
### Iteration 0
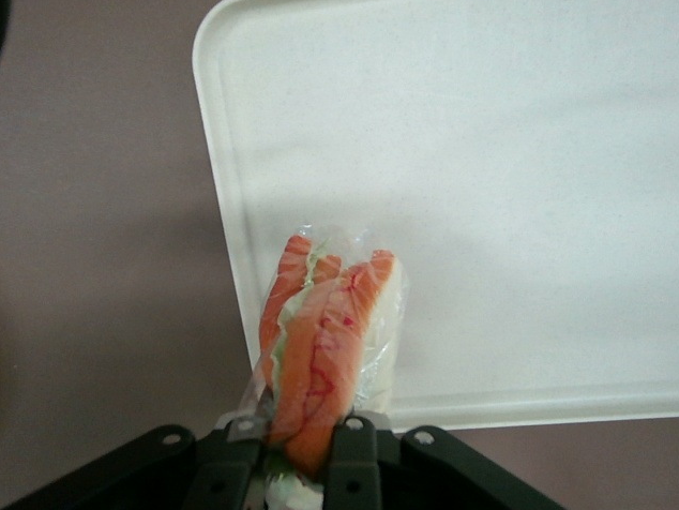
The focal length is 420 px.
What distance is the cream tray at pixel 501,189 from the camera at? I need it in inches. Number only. 9.4

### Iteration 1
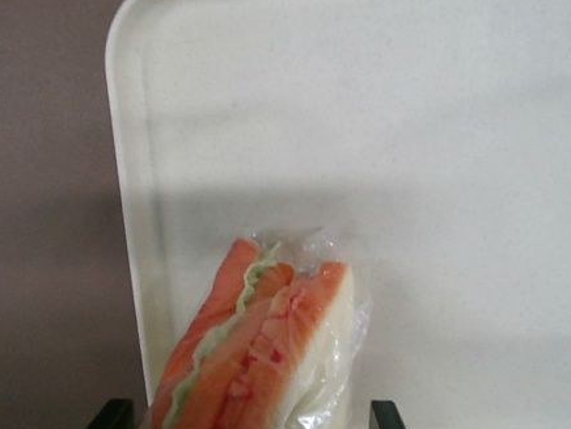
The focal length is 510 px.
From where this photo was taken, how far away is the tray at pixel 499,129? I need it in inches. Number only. 7.8
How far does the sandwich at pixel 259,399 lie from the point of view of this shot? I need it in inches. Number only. 5.9
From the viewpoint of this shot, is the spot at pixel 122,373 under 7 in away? no
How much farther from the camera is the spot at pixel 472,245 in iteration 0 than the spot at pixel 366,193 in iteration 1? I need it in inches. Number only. 1.5

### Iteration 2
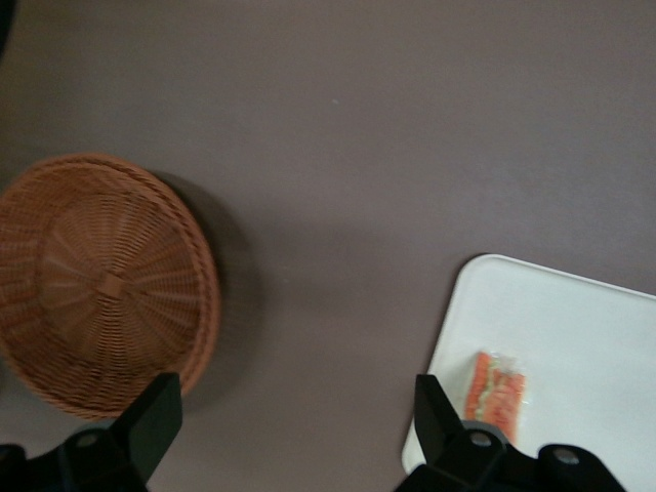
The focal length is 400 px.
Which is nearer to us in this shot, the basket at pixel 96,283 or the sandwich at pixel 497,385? sandwich
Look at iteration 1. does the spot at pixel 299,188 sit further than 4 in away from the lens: yes
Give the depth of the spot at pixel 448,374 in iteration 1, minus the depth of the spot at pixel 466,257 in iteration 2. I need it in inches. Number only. -7.5
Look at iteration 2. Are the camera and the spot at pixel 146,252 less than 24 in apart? yes
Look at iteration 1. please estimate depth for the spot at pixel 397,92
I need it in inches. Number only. 7.9
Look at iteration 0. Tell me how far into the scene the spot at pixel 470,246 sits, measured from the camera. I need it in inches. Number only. 9.8
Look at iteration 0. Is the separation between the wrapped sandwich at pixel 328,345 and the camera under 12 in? yes
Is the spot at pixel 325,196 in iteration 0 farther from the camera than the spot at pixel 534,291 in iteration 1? yes
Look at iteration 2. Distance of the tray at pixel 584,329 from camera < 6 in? no
